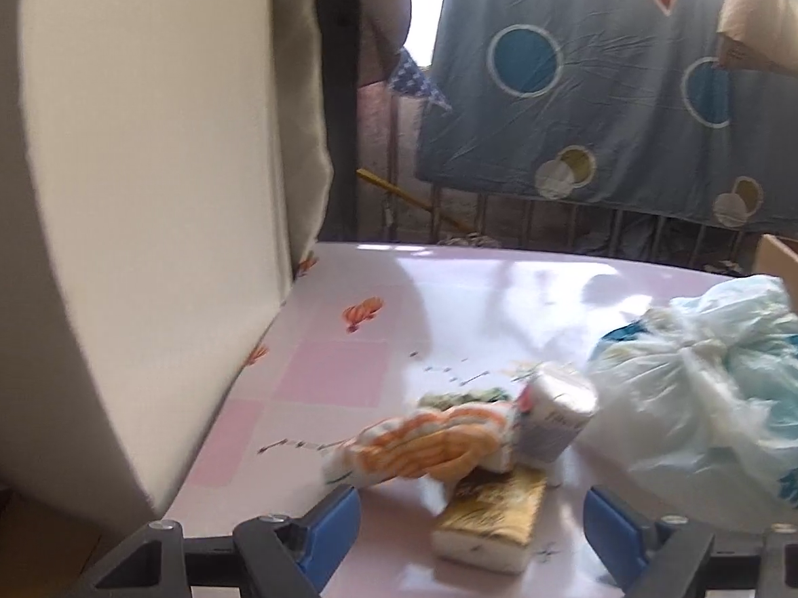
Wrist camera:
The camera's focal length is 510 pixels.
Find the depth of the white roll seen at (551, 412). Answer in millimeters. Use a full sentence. The white roll seen at (551, 412) appears at a camera distance of 322 millimeters.
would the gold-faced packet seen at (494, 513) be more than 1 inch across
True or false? true
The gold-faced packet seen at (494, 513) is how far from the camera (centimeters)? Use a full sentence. The depth of the gold-faced packet seen at (494, 513) is 28.7 centimeters.
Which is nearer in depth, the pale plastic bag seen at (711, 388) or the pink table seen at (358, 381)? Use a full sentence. Looking at the pale plastic bag seen at (711, 388) and the pink table seen at (358, 381), the camera sits closer to the pale plastic bag.
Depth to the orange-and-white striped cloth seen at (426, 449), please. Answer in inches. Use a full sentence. From the lens, the orange-and-white striped cloth seen at (426, 449) is about 11.8 inches away.
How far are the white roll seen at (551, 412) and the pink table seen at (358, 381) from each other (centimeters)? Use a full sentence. The 3D distance between the white roll seen at (551, 412) and the pink table seen at (358, 381) comes to 19.4 centimeters.
